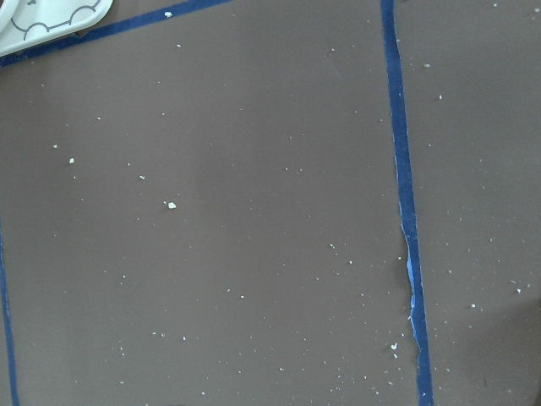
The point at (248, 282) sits 12.3 inches from the camera.
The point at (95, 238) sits 14.1 inches from the camera.
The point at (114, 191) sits 13.8 inches from the camera.
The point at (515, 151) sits 9.9 inches from the camera.
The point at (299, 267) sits 11.8 inches from the camera.
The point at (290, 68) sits 11.6 inches from the camera.
